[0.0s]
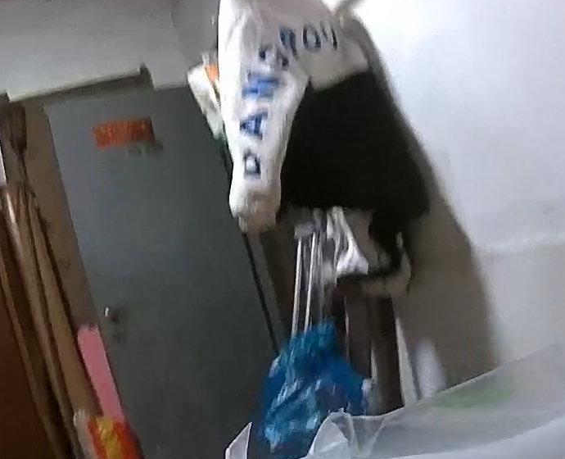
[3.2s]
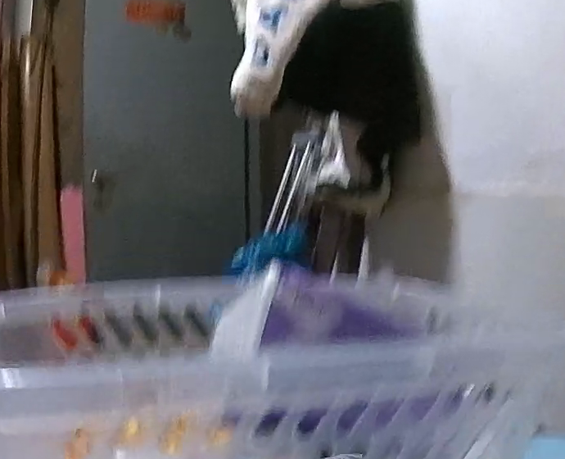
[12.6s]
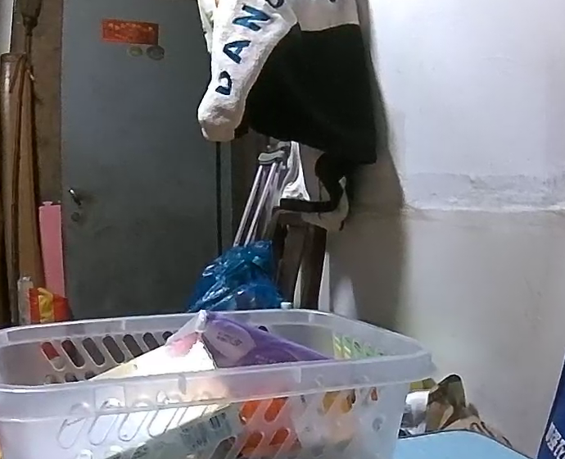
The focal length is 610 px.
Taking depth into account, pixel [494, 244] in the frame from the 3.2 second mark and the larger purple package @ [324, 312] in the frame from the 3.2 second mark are 3.3 ft apart.
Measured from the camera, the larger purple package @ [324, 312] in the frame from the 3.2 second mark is 1.0 ft away.
